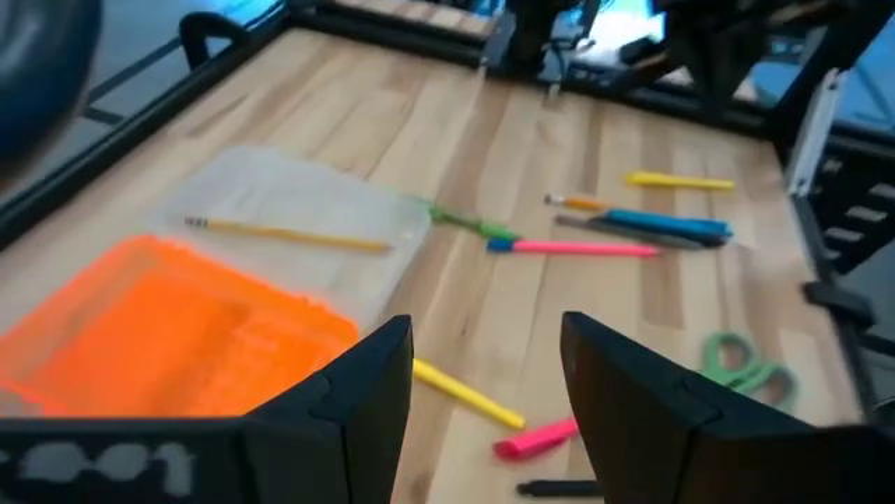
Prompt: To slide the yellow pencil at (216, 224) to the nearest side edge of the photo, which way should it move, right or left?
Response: Left

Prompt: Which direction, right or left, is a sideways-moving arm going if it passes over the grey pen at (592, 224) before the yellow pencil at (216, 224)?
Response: Left

